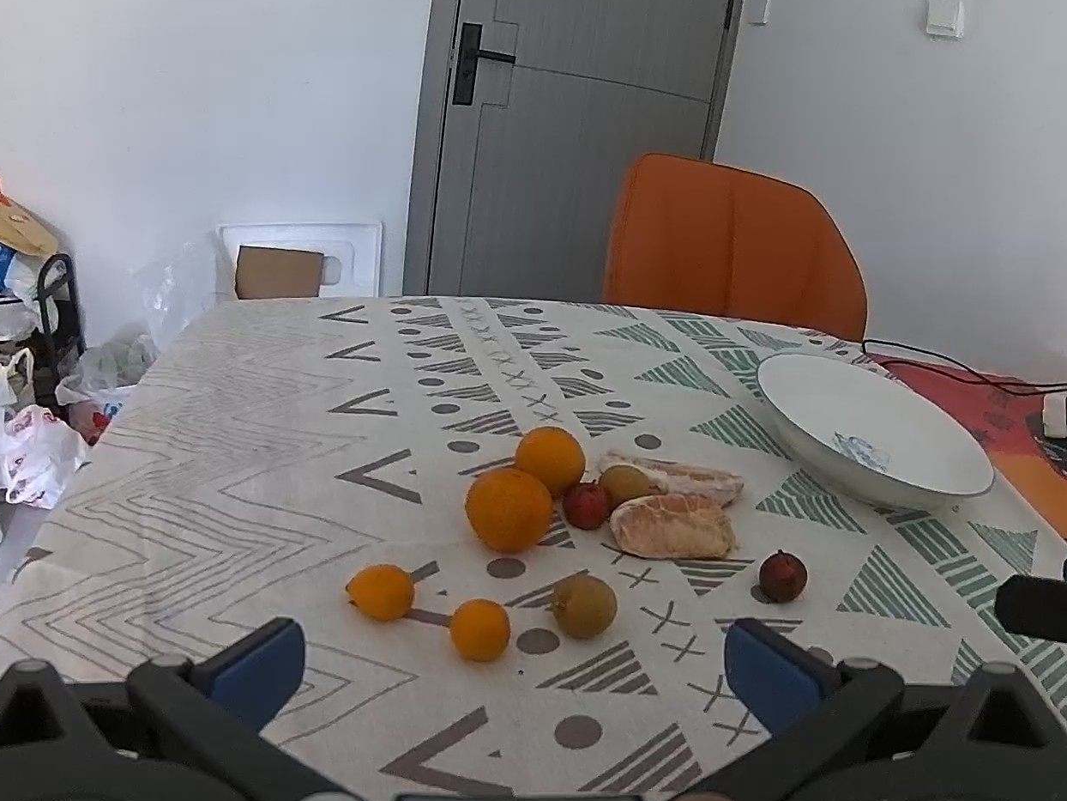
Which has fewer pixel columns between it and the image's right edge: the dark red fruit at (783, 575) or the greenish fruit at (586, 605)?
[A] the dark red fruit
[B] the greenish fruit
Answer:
A
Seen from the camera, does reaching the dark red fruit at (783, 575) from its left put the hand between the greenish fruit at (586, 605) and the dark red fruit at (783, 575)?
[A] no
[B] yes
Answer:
B
